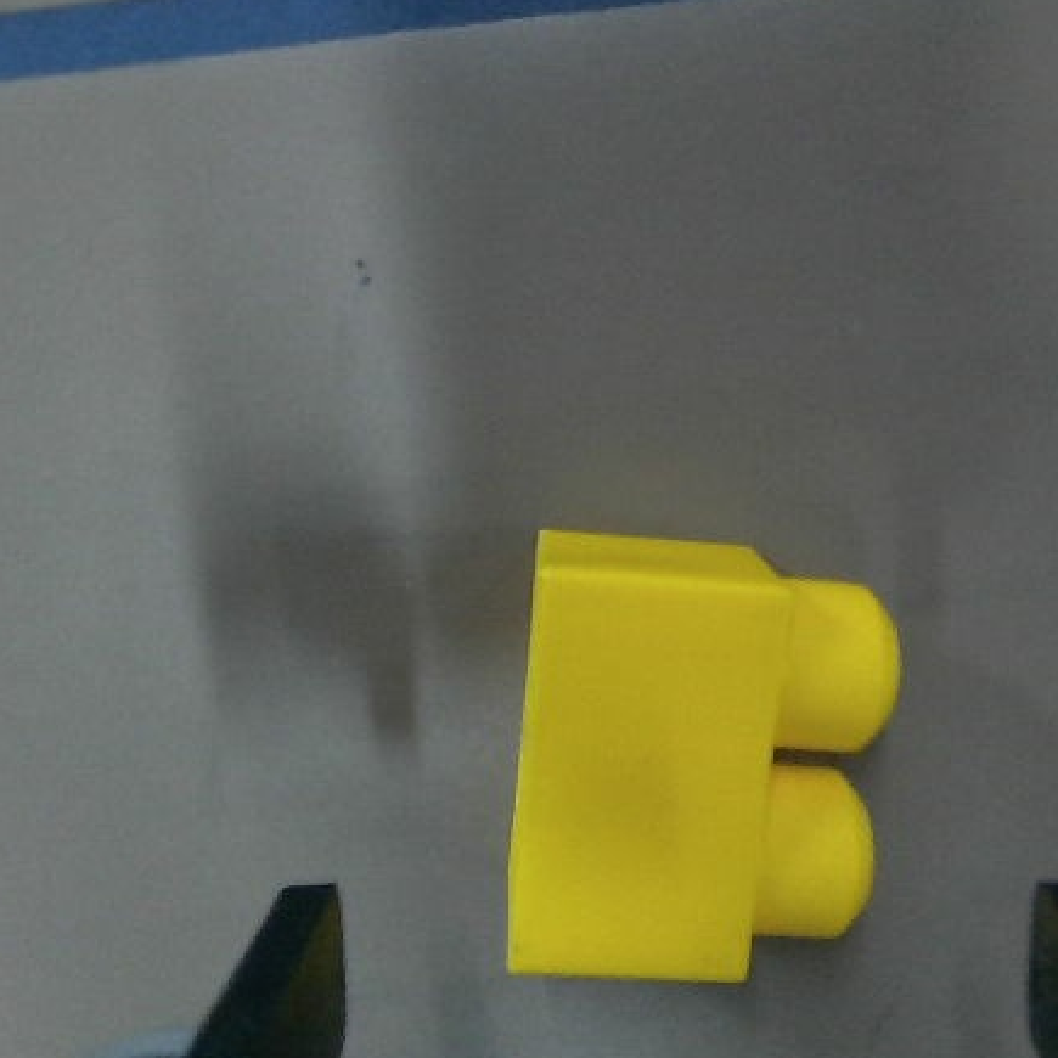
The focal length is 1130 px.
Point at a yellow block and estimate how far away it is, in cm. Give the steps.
Position in the image: (667, 845)
Opposite edges: (685, 979), (724, 546)
Apparent span = sqrt((724 - 685)^2 + (979 - 546)^2) = 435 px
Actual span ≈ 6.8 cm
Depth = focal length * actual span / apparent span = 1130 * 6.8 / 435 = 17.7 cm
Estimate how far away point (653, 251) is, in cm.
18.6
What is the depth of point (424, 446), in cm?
18.9
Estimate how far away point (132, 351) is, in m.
0.184
